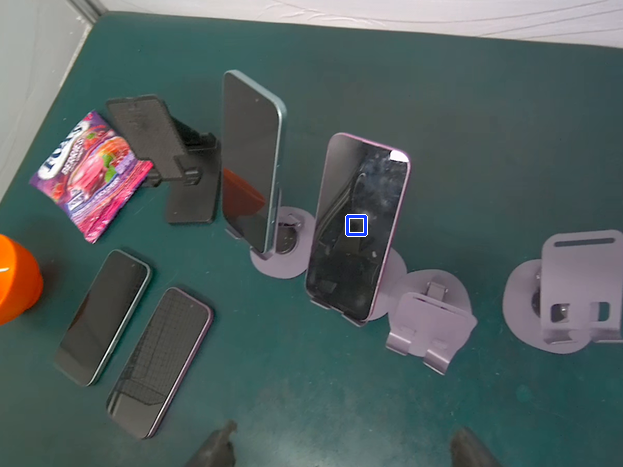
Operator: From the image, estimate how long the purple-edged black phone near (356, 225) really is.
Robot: About 5.7 inches.
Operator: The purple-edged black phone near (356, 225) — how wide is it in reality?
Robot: About 2.6 inches.
